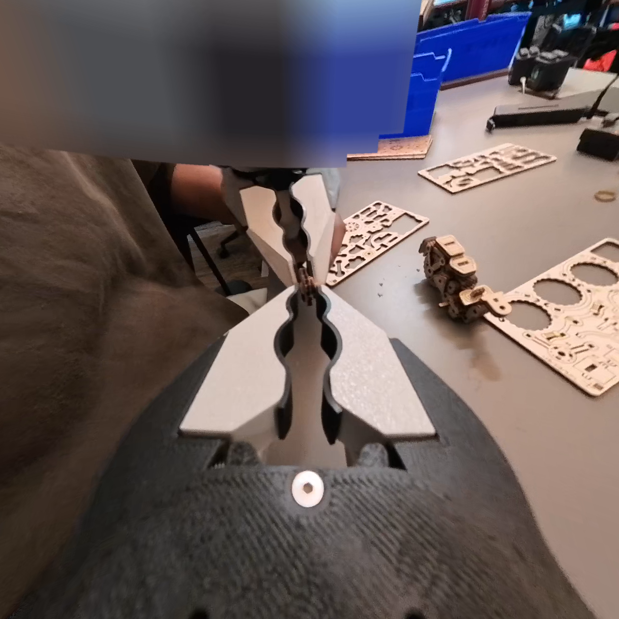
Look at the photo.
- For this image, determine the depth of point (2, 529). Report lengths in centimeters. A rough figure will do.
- ~11 centimeters
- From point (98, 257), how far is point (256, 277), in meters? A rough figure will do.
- ~1.29 meters
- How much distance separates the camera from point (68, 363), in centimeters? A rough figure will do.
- ~16 centimeters
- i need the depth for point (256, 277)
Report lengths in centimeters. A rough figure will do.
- ~148 centimeters
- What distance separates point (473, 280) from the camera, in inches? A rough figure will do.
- ~8 inches
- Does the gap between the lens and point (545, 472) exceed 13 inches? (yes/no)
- no
